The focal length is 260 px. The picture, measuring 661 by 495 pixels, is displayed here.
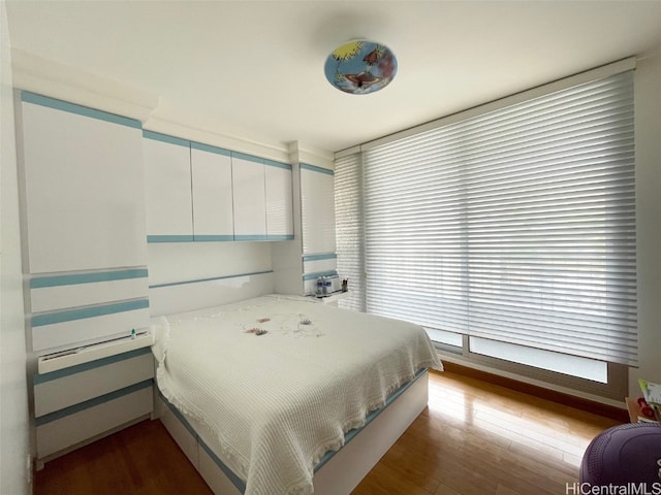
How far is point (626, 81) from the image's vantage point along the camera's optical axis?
68.9 inches

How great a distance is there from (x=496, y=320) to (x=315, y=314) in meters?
1.57

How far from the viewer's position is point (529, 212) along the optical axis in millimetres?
2086

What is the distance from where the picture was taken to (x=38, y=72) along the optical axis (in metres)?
1.51

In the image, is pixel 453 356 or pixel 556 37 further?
pixel 453 356

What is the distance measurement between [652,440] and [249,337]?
195 centimetres

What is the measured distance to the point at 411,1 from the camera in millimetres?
1243

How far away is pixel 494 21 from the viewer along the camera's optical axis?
54.0 inches

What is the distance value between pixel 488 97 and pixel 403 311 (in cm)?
213

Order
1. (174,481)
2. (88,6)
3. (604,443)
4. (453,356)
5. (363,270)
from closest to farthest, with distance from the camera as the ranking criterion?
1. (604,443)
2. (88,6)
3. (174,481)
4. (453,356)
5. (363,270)

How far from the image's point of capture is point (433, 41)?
1497 mm

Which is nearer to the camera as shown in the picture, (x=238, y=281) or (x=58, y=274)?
(x=58, y=274)

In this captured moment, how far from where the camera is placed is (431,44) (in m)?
1.52

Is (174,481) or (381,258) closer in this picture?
(174,481)

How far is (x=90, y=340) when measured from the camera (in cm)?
170

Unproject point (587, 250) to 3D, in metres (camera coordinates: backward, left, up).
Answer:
(-1.88, -1.84, -0.02)

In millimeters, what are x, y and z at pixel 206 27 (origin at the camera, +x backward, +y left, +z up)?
(-1352, 642, 1137)

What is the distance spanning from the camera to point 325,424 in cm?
120

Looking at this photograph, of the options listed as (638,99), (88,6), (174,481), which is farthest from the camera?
(638,99)

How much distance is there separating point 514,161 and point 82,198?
10.3 feet

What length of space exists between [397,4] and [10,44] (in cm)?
201

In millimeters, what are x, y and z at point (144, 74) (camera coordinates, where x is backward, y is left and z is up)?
(-1711, 1217, 1129)

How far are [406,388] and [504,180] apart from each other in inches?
72.6
